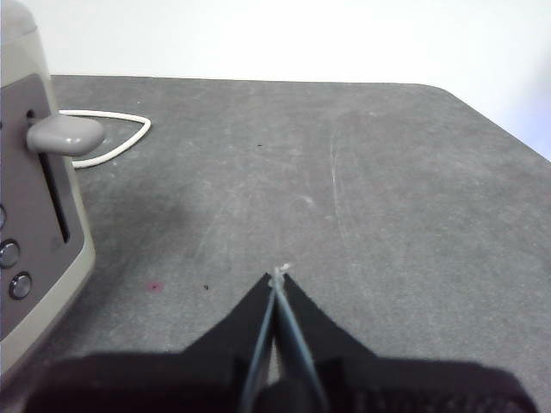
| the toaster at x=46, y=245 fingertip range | 148mm |
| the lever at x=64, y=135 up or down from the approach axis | up |
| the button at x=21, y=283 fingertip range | 143mm |
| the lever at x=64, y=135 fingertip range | 131mm |
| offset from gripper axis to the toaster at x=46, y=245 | left by 126mm and down by 24mm |
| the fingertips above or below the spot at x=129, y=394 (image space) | above |
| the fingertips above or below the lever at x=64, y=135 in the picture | below |
